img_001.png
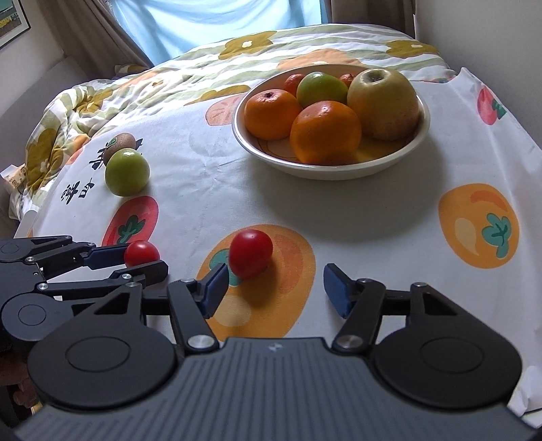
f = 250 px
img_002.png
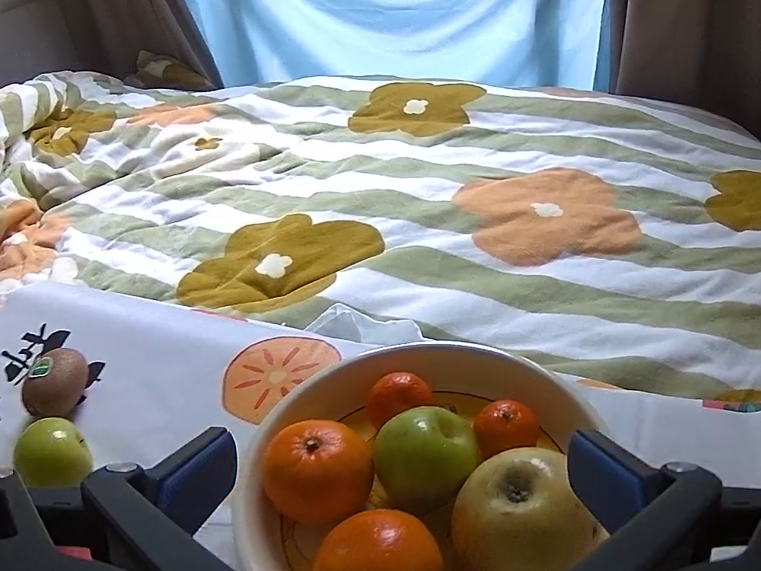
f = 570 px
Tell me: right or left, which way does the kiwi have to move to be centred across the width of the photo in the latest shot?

right

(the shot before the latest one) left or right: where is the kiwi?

left

